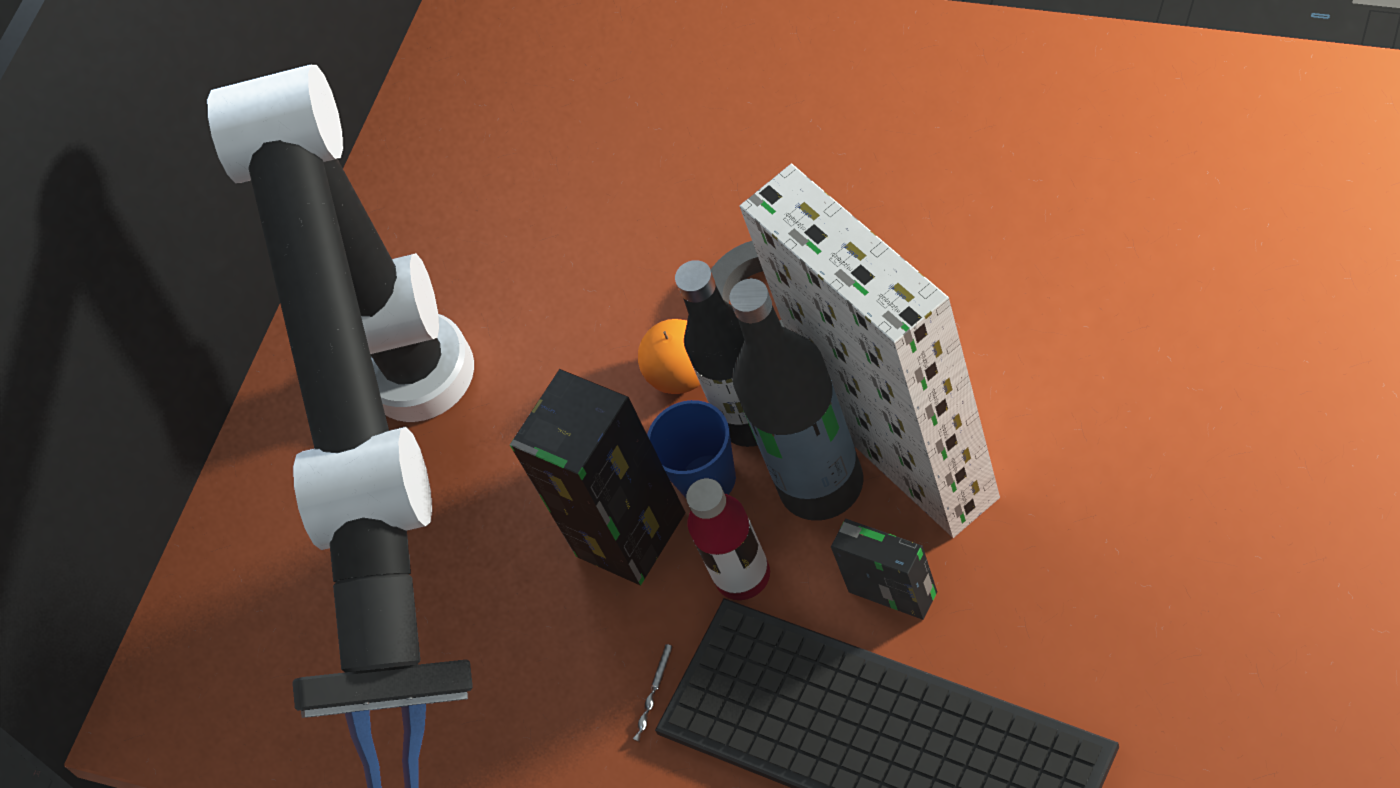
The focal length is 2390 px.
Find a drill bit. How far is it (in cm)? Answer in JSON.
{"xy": [653, 689], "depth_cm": 201.2}
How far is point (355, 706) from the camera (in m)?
1.83
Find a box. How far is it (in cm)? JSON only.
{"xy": [884, 568], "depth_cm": 193.6}
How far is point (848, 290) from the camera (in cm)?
179.7
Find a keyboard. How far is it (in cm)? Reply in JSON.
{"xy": [861, 717], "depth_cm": 194.6}
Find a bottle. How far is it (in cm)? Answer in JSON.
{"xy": [793, 411], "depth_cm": 191.3}
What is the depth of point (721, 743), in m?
1.96
